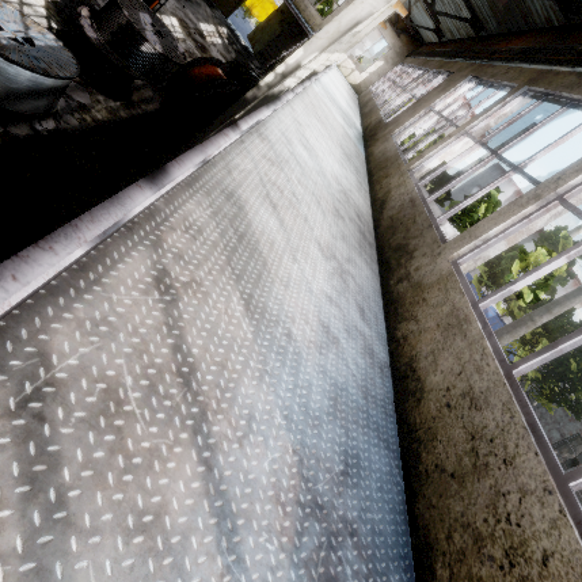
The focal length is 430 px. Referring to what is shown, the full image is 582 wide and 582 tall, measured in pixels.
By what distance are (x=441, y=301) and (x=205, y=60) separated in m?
11.5

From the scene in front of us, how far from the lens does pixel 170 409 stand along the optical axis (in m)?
1.83

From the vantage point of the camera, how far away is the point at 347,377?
10.7ft

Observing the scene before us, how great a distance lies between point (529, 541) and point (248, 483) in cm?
150

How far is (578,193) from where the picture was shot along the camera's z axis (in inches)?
164

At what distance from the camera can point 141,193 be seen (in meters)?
1.20

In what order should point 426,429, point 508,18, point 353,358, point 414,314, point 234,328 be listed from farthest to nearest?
point 508,18, point 414,314, point 353,358, point 426,429, point 234,328

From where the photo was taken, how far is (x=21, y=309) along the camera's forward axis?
155 cm

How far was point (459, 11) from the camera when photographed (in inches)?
587

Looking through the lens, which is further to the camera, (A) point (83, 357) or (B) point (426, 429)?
(B) point (426, 429)

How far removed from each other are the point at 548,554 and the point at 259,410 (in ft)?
5.18

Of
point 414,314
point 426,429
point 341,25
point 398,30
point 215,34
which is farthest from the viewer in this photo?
point 398,30

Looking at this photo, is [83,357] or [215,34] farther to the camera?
[215,34]

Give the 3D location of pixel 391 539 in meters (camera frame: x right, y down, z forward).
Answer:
(0.59, 1.39, 2.60)

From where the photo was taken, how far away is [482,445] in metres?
2.84

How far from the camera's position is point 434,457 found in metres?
3.05

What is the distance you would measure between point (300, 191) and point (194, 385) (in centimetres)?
327

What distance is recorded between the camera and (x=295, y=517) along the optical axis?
2.08 meters

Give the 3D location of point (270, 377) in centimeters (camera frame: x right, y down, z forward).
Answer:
(-10, 46, 248)

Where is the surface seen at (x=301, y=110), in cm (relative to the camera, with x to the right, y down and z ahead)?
(22, -336, 771)

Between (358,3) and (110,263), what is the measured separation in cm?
762

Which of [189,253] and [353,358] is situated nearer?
[189,253]

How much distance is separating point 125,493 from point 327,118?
973 cm
